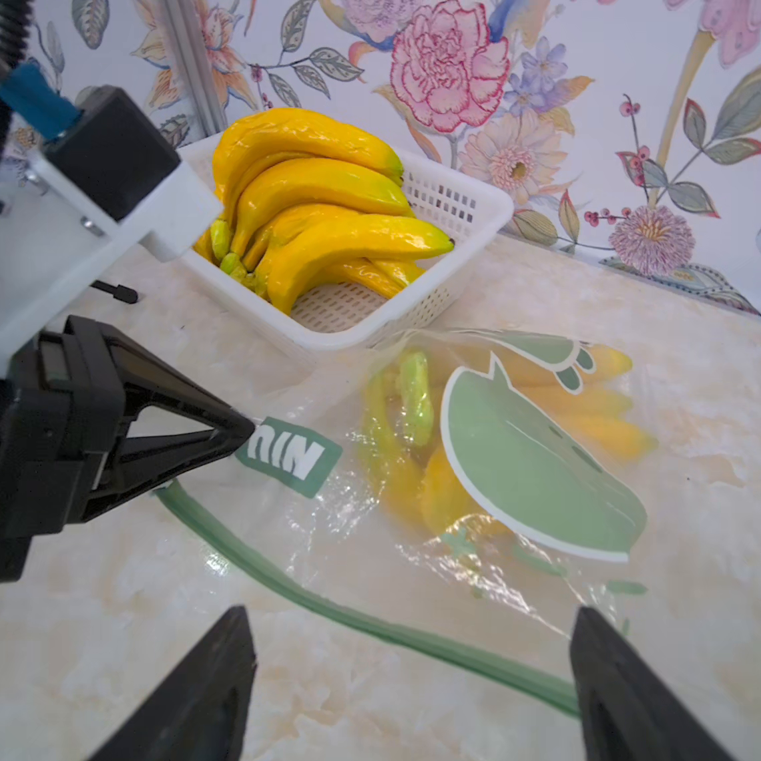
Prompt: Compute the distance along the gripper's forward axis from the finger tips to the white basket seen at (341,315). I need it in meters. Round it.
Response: It's 0.39m.

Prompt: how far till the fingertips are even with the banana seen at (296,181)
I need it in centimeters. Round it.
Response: 42cm from the fingertips.

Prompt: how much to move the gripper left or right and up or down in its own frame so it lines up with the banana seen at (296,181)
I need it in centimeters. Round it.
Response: The gripper should go 12cm left and 6cm up.

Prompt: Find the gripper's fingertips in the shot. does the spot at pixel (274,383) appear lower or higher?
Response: The spot at pixel (274,383) is higher in the shot.

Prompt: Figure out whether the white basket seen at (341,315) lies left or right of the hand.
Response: Left, that's it.

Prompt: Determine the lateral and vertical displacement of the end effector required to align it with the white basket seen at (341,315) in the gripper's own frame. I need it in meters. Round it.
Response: Shift 0.08m left and 0.06m down.

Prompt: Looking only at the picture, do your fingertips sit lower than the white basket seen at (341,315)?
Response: Yes.

